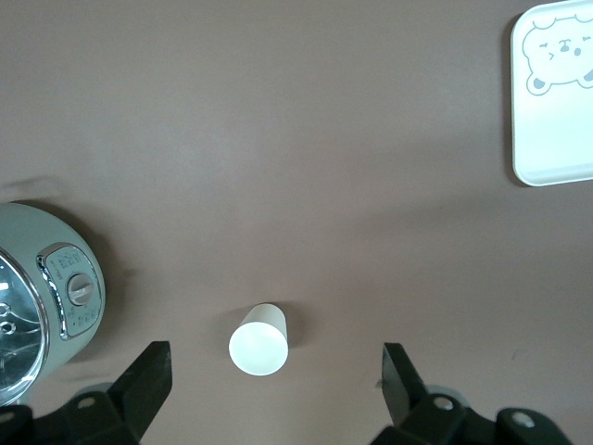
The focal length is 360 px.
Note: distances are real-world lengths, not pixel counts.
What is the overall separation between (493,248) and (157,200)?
48.4cm

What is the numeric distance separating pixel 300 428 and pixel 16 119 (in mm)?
629

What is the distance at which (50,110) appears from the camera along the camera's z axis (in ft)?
1.62

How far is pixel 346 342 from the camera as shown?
547 millimetres

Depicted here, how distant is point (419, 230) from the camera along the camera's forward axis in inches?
19.92

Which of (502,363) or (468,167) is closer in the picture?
(468,167)

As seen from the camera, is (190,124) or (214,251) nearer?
(190,124)

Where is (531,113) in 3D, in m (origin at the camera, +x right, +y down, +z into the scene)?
(0.303, -0.148, 0.465)

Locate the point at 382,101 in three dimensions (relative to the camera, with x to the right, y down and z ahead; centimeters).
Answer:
(10.9, -16.5, 47.3)

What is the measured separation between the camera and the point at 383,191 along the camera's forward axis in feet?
1.63

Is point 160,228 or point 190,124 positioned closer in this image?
point 190,124

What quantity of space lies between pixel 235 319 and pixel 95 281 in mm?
202

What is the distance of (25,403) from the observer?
23.08 inches

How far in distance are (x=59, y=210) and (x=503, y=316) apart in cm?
67.2

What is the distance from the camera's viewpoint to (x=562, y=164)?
476 mm

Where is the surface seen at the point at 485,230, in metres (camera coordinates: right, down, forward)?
(0.262, 0.005, 0.502)

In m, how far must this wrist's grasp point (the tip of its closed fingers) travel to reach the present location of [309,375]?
0.43

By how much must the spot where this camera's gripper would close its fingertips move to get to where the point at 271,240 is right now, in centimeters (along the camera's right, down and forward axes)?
(-3.1, -4.2, 35.5)

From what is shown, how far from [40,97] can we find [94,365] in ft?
1.35

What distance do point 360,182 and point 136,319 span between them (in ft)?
1.31

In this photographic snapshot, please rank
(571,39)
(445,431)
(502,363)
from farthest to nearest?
(502,363), (571,39), (445,431)

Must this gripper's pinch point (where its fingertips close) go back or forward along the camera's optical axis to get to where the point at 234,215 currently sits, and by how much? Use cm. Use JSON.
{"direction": "forward", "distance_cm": 34.9}

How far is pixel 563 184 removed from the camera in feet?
1.59

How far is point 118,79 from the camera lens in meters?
0.48

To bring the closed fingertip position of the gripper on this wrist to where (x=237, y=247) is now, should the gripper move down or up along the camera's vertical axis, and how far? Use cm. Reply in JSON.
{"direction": "up", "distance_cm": 3.1}

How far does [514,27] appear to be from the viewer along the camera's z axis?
1.447 feet

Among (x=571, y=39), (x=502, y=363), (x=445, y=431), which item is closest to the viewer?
(x=445, y=431)
